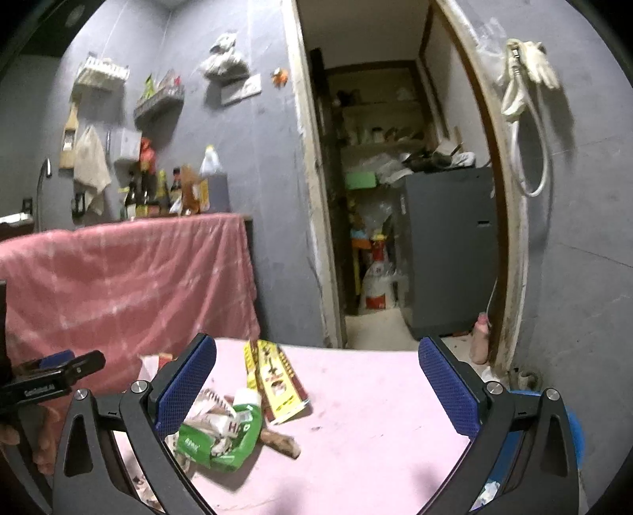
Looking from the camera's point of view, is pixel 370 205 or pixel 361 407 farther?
pixel 370 205

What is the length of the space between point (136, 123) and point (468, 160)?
176.1cm

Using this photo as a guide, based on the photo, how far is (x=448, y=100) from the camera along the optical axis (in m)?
1.24

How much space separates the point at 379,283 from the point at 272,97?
1.33m

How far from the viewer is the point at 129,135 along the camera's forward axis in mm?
676

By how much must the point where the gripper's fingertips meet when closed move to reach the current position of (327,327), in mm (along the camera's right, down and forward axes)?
(46, 189, 719)

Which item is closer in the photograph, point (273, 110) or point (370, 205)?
point (273, 110)

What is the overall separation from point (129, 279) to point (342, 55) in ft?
7.16

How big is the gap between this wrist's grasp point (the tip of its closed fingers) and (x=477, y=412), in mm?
92

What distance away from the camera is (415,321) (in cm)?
114.2

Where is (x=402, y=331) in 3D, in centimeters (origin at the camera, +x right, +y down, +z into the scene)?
(51.3, 38.9, 131.2)

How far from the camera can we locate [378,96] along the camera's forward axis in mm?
1709

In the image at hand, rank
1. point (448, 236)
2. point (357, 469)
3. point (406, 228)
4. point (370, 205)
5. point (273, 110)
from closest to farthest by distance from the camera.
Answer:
point (357, 469)
point (273, 110)
point (448, 236)
point (406, 228)
point (370, 205)

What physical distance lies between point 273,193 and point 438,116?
5.360 ft

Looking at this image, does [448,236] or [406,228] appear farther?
[406,228]

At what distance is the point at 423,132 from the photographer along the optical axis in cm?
170.1

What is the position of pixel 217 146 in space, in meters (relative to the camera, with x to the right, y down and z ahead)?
(-0.363, -0.444, 0.789)

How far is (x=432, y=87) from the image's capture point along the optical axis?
141.9 cm

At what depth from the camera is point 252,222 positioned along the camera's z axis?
0.82 meters

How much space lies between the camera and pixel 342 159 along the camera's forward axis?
1867mm

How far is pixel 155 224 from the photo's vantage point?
1.326 feet

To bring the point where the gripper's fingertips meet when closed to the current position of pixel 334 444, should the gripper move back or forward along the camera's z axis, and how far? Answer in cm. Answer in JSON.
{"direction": "forward", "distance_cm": 6.1}

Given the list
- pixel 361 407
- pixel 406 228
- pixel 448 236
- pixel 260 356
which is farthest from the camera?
pixel 406 228

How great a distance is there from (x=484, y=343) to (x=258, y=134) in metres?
1.23

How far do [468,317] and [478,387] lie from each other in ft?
4.19

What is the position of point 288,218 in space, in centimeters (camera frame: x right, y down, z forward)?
(-8.6, -15.0, 79.2)

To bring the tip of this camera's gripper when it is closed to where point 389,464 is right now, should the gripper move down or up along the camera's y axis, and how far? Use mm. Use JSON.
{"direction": "down", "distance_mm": 140}
